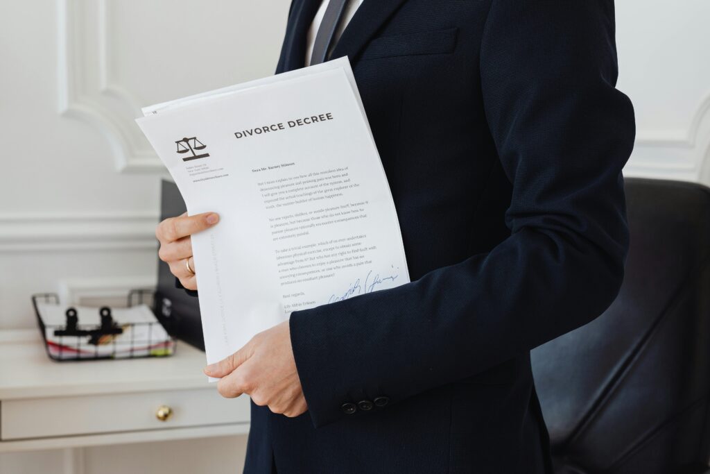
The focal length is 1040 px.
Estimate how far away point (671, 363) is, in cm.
151.3
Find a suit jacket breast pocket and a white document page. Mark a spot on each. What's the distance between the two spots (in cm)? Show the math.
Suit jacket breast pocket: at (412, 44), depth ~ 109.4 cm
White document page: at (279, 199), depth ~ 112.1 cm
Difference across the image ~ 21.5 cm
Depth difference = 112.1 - 109.4 = 2.7 cm
Total distance = sqrt(difference across the image**2 + depth difference**2) = sqrt(21.5**2 + 2.7**2) = 21.7 cm
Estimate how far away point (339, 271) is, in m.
1.125
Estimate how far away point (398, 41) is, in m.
1.100
